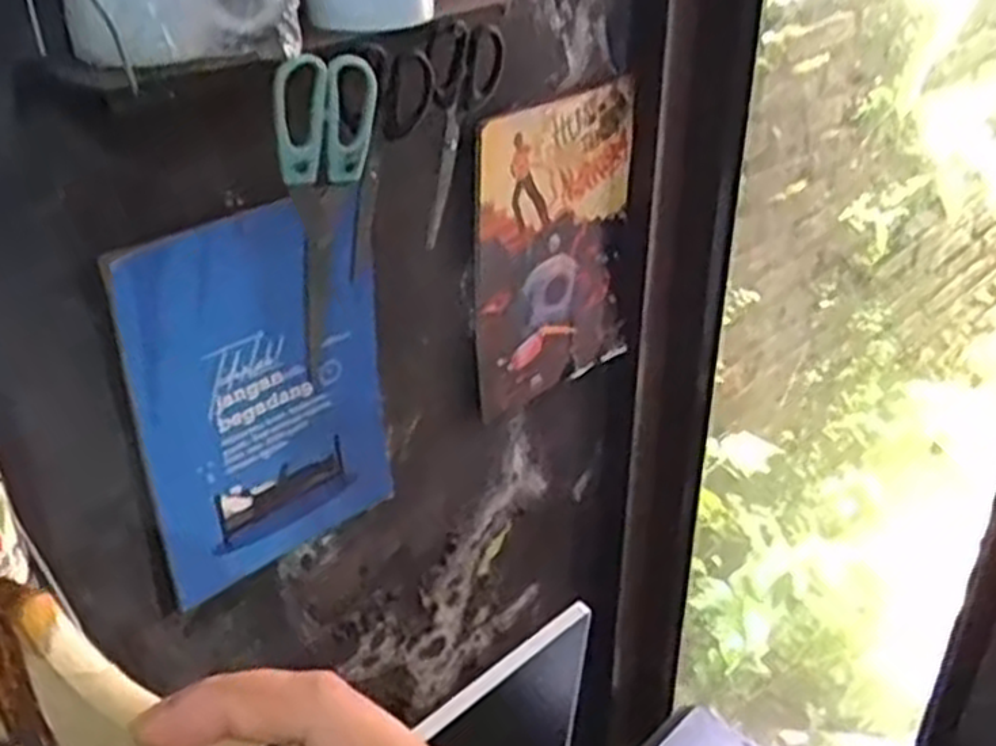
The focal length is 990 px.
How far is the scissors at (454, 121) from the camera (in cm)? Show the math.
Edges: (493, 23), (429, 249)
Actual span parallel to the image plane: about 16.0 cm
Span in pixels = sqrt((493 - 429)^2 + (249 - 23)^2) = 235 px
Distance from the camera = focal length * actual span / span in pixels = 990 * 16.0 / 235 = 67.4 cm
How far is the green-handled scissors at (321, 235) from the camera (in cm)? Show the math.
Edges: (315, 55), (315, 380)
Actual span parallel to the image plane: about 19.7 cm
Span in pixels = 380 - 55 = 325 px
Distance from the camera = focal length * actual span / span in pixels = 990 * 19.7 / 325 = 60.0 cm
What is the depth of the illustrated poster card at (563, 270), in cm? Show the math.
Edges: (625, 77), (484, 420)
Actual span parallel to the image plane: about 35.9 cm
Span in pixels = sqrt((625 - 484)^2 + (420 - 77)^2) = 371 px
Distance from the camera = focal length * actual span / span in pixels = 990 * 35.9 / 371 = 95.8 cm
